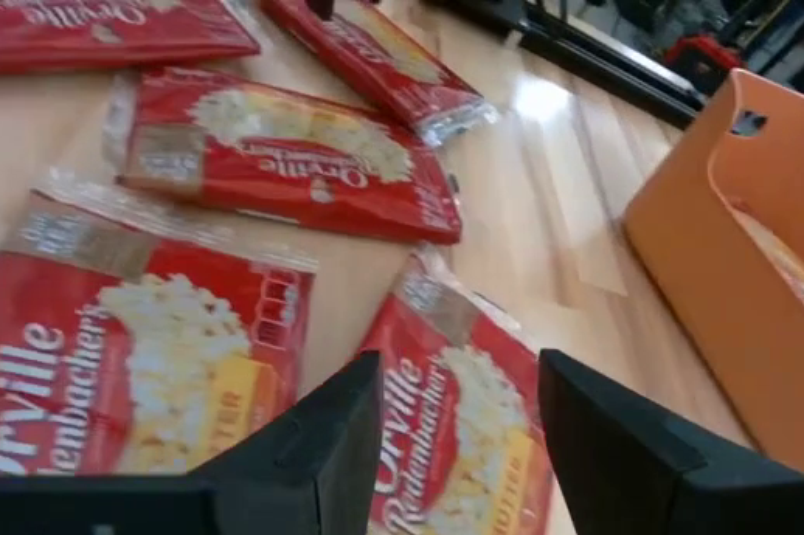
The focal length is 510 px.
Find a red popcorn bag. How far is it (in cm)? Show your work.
Pixel: (252, 148)
Opposite edges: (108, 114), (452, 196)
Size in the image = √((452 − 108)² + (196 − 114)²) = 354 px
True size ≈ 17.0 cm
Depth = focal length × true size ÷ size in the image = 510 × 17.0 ÷ 354 = 24.5 cm
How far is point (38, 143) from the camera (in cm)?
20.2
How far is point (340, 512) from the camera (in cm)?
7.0
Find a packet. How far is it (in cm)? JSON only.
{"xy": [114, 365], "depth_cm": 15.6}
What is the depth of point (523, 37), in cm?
49.8
